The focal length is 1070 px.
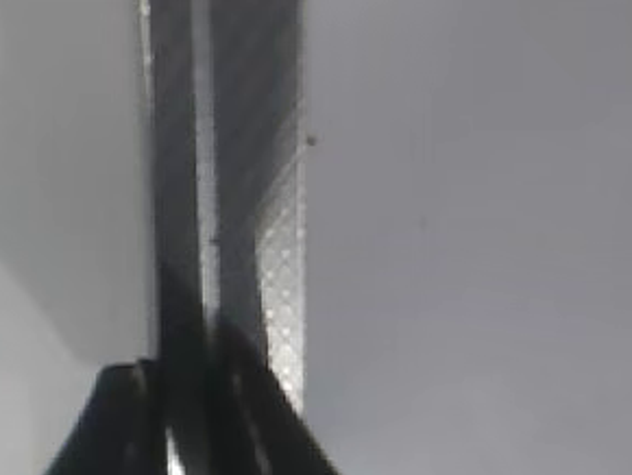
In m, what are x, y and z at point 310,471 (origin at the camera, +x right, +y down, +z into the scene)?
(-0.001, 0.020, 0.095)

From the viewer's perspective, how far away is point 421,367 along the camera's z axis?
0.460 feet

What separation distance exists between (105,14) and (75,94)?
0.010m

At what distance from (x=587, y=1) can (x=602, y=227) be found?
29 millimetres

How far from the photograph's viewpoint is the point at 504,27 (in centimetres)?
12.4

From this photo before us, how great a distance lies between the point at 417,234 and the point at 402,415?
0.025 meters

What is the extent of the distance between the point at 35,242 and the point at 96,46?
0.025 meters

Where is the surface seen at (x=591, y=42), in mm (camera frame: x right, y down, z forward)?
(31, -22, 127)

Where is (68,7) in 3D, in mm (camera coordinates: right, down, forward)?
(-28, -26, 117)

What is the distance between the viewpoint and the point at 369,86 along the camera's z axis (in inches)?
4.85

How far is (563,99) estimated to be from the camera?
12.9cm

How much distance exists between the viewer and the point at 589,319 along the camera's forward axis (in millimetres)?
142

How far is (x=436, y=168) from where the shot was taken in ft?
0.425

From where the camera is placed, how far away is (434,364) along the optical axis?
141mm

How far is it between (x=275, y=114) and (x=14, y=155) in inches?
1.22

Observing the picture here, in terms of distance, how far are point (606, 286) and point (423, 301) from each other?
0.023m

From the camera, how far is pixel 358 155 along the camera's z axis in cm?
12.7

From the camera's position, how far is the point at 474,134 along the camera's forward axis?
128 millimetres
